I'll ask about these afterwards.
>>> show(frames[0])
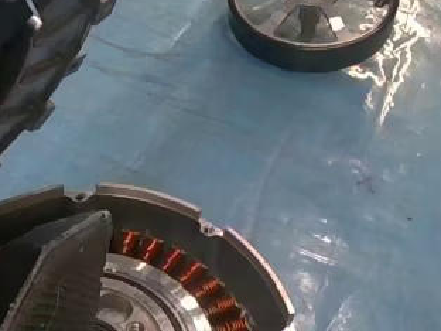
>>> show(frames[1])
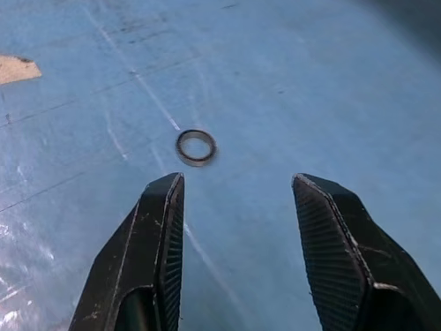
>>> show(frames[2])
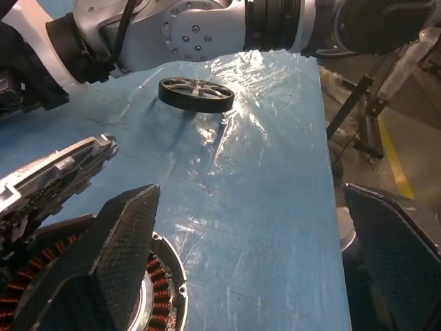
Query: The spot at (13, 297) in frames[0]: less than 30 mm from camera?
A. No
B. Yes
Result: A. No
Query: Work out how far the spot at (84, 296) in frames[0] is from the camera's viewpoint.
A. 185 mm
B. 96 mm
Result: B. 96 mm
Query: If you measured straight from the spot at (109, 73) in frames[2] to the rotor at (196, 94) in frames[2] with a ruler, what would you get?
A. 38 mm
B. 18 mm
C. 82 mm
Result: C. 82 mm
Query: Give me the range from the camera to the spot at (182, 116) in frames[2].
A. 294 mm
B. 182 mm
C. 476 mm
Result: A. 294 mm
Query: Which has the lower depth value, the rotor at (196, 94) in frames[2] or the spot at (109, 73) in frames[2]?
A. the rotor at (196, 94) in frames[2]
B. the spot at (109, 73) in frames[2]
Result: B. the spot at (109, 73) in frames[2]
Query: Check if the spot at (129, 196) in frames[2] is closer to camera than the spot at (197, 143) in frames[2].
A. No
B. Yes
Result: B. Yes
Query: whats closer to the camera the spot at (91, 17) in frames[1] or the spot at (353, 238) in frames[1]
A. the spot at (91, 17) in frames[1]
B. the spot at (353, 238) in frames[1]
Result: B. the spot at (353, 238) in frames[1]
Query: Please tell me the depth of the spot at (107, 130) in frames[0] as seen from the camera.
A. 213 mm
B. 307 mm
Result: A. 213 mm
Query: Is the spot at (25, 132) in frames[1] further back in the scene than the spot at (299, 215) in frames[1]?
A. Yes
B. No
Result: A. Yes
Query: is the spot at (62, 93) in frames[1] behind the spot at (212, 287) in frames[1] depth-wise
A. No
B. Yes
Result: B. Yes
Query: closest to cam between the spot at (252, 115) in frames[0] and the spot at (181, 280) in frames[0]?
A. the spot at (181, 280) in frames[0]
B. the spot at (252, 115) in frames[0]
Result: A. the spot at (181, 280) in frames[0]
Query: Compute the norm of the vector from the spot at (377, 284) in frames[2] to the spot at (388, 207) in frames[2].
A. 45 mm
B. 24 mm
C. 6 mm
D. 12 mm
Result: B. 24 mm
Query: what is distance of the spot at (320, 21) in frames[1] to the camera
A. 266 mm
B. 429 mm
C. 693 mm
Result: A. 266 mm
